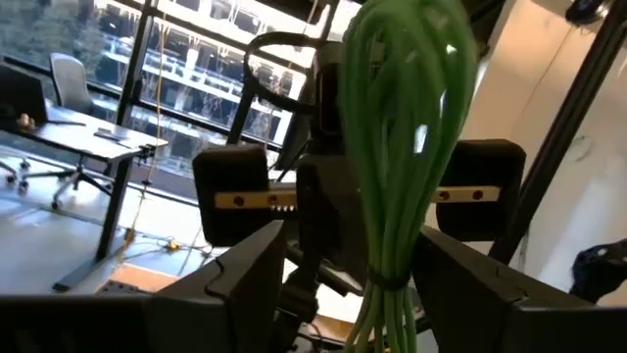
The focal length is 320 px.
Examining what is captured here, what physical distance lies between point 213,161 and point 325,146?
0.069 m

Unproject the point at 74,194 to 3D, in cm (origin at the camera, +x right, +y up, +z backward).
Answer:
(-204.5, -12.6, -265.5)

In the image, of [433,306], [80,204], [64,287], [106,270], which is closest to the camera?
[433,306]

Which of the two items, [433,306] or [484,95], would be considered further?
[484,95]

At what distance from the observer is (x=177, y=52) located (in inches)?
124.43

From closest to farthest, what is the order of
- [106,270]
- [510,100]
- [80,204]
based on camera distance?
[106,270] < [80,204] < [510,100]

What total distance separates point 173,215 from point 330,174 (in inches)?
124.00

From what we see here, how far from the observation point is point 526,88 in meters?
2.931

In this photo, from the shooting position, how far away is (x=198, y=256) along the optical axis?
8.138ft

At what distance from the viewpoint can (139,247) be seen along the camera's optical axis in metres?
2.304

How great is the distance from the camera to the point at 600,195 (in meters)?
2.705

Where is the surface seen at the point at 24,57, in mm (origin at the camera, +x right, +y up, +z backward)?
(-2730, 1141, -2932)

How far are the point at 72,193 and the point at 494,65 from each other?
3941 mm

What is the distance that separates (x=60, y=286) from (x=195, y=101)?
2.124m

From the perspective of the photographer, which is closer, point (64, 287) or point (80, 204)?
point (64, 287)

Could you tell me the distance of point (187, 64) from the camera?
3.195 metres

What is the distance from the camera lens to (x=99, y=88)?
10.156 ft

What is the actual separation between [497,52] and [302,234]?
346.1 centimetres

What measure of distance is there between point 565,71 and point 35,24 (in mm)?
4858

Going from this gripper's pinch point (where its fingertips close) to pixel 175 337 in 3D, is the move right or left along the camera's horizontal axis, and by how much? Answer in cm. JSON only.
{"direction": "left", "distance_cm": 2.8}

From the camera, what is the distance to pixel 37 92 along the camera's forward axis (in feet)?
5.302

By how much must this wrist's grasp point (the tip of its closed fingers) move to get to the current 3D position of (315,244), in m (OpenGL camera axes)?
(-0.010, -0.017, -0.068)

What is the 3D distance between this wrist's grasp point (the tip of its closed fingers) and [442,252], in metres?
0.036

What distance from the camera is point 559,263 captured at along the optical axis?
9.544 feet

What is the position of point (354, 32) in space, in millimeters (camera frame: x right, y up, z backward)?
(10, 39, -83)

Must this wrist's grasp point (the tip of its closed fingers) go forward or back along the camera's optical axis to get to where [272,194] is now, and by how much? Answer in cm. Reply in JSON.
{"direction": "forward", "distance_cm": 8.1}

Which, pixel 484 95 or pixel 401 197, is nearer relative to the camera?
pixel 401 197
